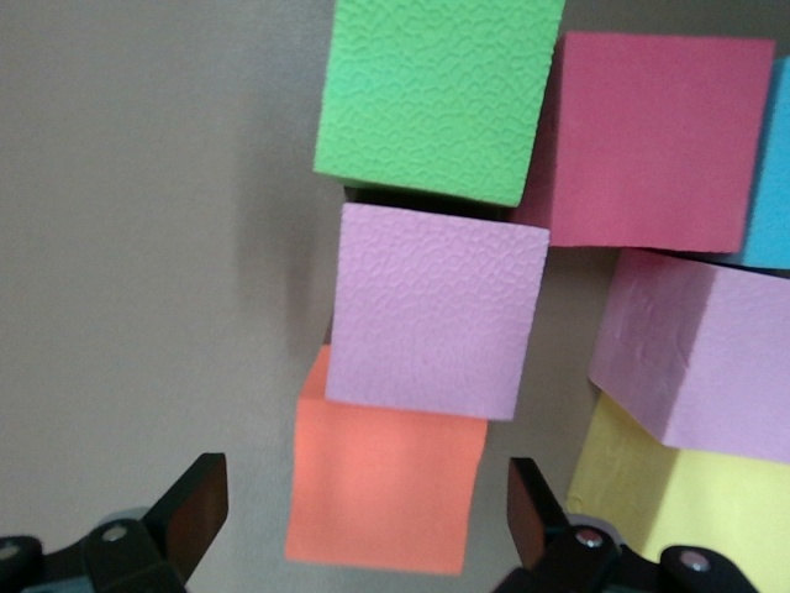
> lateral delta fingertips to the orange cube at (384, 496)
Answer in cm.
0.6 right
> For alignment with the pale pink cube at (432, 309), how should the TCP move sideways and vertically in the tool frame? Answer in cm.
2.0 right, 6.2 up
> To point the jaws dead-on at the green cube at (432, 92), how much should they move horizontally and vertically in the end effector's frame? Answer in cm.
2.0 right, 12.2 up
